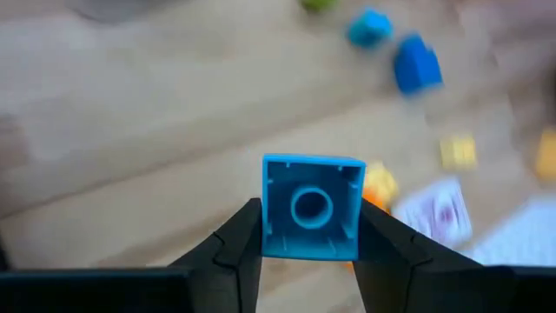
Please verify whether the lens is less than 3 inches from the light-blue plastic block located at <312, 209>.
no
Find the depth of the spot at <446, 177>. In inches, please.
about 13.2 inches
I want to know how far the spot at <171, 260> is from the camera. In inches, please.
about 9.2 inches
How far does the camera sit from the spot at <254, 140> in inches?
about 10.4 inches
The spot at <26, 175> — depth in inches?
about 8.1 inches
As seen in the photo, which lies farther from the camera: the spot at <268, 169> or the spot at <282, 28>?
the spot at <282, 28>
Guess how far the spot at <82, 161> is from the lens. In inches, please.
about 8.6 inches
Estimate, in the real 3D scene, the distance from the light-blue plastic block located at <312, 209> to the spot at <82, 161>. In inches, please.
about 8.1 inches
